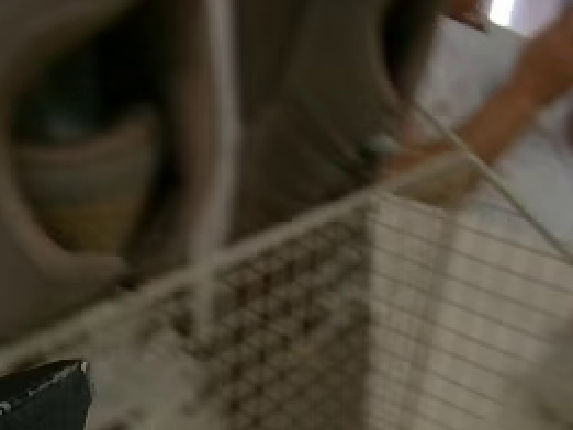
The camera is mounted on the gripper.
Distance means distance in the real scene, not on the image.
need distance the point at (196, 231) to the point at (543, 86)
97 centimeters.

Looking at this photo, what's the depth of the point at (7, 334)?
18 centimeters.

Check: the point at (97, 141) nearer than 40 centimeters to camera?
Yes.

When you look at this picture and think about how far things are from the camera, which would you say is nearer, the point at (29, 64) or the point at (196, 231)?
The point at (29, 64).

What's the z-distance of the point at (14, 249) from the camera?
17 centimeters.

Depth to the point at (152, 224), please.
21 centimeters.

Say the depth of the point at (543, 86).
110 centimeters.

